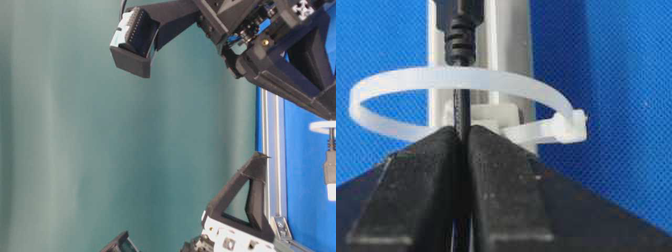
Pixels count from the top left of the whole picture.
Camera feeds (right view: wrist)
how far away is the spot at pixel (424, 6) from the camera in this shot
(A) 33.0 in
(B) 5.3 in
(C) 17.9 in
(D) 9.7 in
D

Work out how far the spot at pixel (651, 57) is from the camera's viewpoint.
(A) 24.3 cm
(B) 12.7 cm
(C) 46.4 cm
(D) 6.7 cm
A

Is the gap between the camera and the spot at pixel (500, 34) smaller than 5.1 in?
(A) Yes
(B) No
B

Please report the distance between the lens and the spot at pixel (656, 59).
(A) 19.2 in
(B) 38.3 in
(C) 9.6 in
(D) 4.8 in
C

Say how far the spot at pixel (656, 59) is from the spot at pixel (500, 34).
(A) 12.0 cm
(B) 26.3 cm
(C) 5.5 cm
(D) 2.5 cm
C

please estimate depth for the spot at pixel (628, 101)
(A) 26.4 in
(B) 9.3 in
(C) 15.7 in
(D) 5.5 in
B

